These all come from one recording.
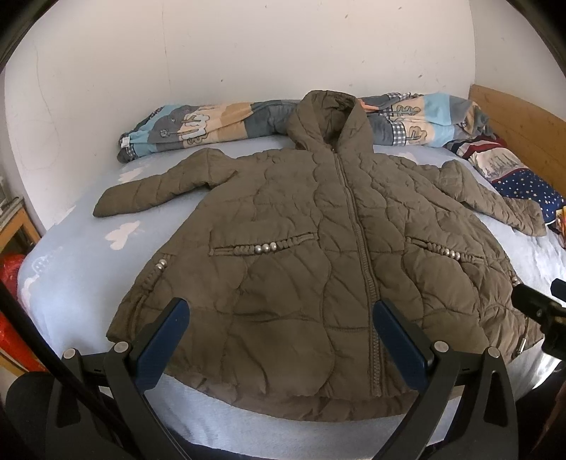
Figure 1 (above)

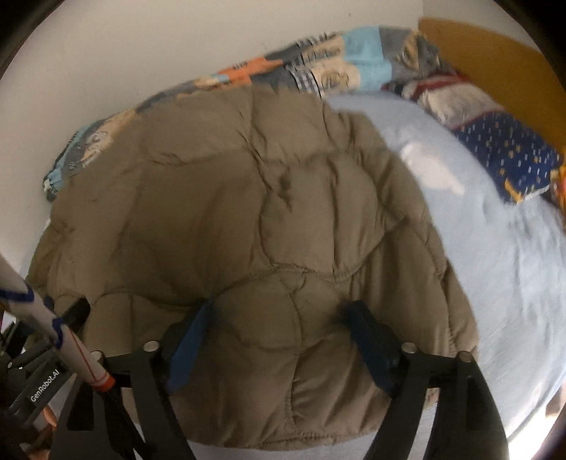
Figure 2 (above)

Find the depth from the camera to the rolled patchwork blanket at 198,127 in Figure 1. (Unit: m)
approx. 0.750 meters
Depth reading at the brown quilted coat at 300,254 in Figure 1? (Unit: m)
approx. 0.251 meters
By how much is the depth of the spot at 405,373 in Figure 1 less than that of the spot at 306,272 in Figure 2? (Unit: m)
0.051 meters
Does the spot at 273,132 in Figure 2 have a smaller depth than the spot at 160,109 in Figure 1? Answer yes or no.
yes
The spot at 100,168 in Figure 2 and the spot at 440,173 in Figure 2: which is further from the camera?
the spot at 440,173 in Figure 2
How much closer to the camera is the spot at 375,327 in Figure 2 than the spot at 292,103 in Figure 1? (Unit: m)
0.638 meters
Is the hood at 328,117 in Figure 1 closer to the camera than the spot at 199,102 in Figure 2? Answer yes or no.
no
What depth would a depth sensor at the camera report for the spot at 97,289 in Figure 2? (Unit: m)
approx. 0.105 meters
